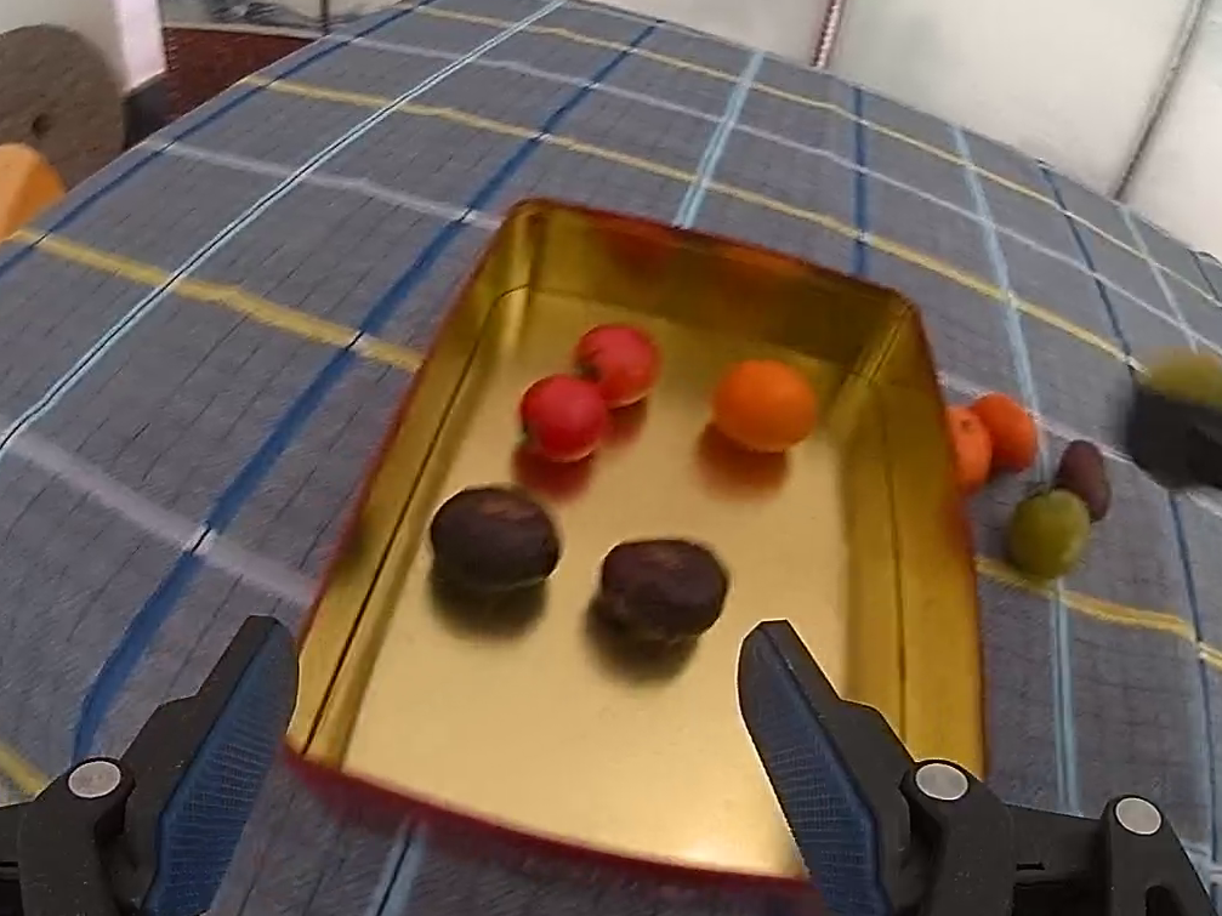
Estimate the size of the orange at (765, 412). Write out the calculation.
Actual size ~ 3.6 cm
Endpoints: (759, 454), (773, 360)
Size in the image = sqrt((773 - 759)**2 + (454 - 360)**2) = 95 px
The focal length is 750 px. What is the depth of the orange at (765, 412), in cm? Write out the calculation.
Depth = focal length * actual size / size in the image = 750 * 3.6 / 95 = 28.4 cm
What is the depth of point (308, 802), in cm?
18.4
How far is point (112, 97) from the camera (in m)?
1.396
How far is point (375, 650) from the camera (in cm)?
21.2
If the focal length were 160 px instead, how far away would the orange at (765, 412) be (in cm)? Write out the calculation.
Depth = focal length * actual size / size in the image = 160 * 3.6 / 95 = 6.1 cm
